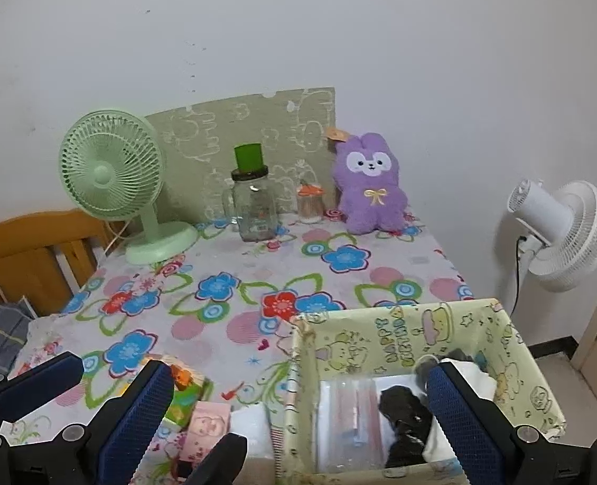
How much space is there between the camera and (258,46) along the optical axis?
599mm

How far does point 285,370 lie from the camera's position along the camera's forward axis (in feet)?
1.13

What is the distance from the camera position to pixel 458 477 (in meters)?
0.14

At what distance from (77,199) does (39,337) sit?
0.36 meters

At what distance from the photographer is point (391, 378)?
29.8cm

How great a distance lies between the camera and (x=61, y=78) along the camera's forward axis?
584mm

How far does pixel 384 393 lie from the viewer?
27.0 cm

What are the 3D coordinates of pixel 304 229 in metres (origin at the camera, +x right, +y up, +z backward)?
(0.011, 0.028, -0.669)

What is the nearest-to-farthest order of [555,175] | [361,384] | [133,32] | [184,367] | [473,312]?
[473,312] → [361,384] → [184,367] → [133,32] → [555,175]

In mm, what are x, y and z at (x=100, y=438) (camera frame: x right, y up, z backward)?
(-52, -49, -61)

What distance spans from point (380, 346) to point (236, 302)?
25.0 centimetres

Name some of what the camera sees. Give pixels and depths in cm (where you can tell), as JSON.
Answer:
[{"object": "purple plush rabbit", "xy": [370, 187], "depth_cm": 60.9}, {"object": "clear plastic pouch", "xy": [349, 425]}, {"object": "mint-green desk fan", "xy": [117, 182], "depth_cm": 49.5}]

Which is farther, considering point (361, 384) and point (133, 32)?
point (133, 32)

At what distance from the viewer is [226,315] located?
1.454ft

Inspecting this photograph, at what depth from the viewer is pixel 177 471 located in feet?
0.76

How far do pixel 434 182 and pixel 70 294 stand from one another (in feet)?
3.66

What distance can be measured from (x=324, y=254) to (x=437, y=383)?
46.9 cm

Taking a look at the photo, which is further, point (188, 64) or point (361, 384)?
point (188, 64)
